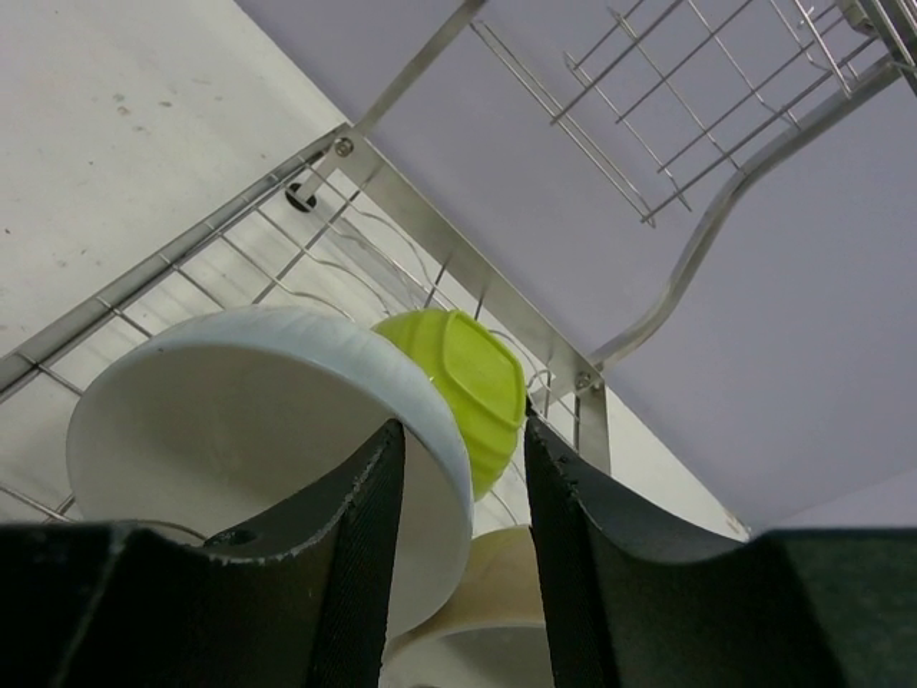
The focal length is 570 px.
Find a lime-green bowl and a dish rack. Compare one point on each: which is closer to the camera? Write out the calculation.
Lime-green bowl: at (466, 361), depth ≈ 29.0 cm
Dish rack: at (281, 257), depth ≈ 37.7 cm
Comparison: 29.0 < 37.7
Closer: lime-green bowl
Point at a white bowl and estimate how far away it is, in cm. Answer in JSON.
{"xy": [239, 404], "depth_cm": 15.1}
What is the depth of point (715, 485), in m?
0.764
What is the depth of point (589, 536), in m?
0.078
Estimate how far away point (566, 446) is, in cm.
12.5
